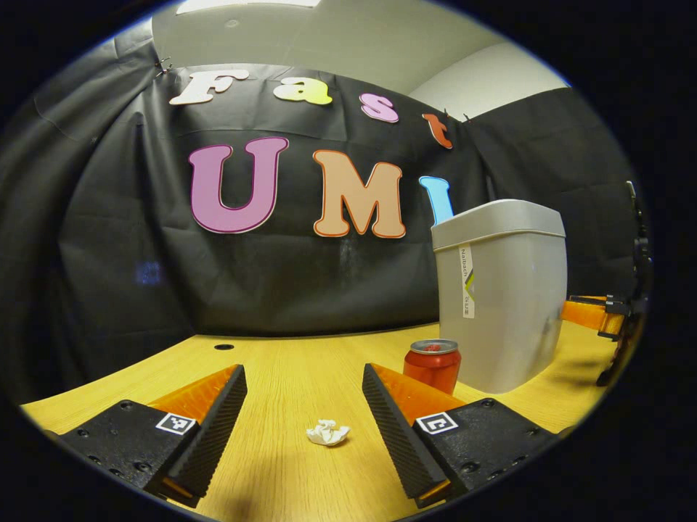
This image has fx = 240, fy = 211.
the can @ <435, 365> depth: 7.9 inches
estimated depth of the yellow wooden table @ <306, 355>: 18.0 inches
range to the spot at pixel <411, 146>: 29.9 inches
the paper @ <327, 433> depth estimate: 6.6 inches
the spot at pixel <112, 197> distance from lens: 13.8 inches
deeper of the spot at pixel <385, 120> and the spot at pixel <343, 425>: the spot at pixel <385, 120>
